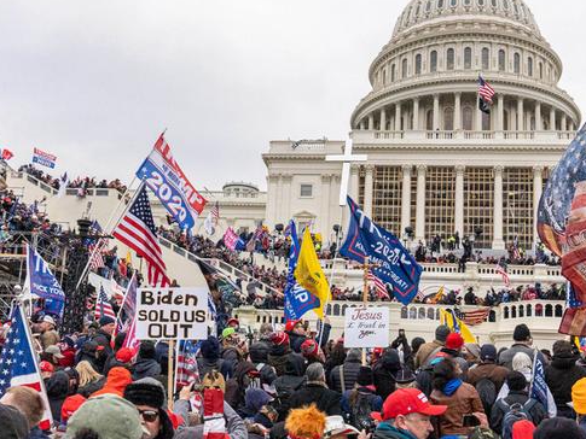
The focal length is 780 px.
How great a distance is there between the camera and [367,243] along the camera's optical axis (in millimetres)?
14324

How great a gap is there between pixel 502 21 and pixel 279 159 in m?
32.0

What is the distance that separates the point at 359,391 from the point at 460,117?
6765 cm

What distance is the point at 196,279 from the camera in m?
34.7

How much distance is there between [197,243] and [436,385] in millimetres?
35428

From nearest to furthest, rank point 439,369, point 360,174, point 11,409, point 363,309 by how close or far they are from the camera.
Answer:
point 11,409 < point 439,369 < point 363,309 < point 360,174

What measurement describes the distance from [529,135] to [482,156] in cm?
417

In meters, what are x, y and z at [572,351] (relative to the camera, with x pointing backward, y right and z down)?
(-6.37, 2.27, 1.08)

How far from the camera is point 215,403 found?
3513 mm

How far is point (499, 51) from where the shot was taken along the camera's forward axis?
7741cm

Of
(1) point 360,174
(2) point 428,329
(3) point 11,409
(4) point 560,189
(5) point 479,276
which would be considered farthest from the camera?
(1) point 360,174

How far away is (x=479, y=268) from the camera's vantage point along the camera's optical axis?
134ft

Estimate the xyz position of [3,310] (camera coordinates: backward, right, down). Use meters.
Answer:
(-27.87, -10.34, 3.25)

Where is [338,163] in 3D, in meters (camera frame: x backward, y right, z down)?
(-60.82, 3.56, -4.35)

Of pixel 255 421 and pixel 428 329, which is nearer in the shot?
pixel 255 421

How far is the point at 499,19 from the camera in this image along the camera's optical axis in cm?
7932

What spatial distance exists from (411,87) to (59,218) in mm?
42736

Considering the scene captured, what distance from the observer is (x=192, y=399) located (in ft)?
20.8

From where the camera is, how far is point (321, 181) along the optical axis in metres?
61.1

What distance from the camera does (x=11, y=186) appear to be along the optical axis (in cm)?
4275

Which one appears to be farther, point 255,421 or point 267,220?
point 267,220

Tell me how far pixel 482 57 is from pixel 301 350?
71.9m

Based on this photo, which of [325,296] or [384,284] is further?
[384,284]
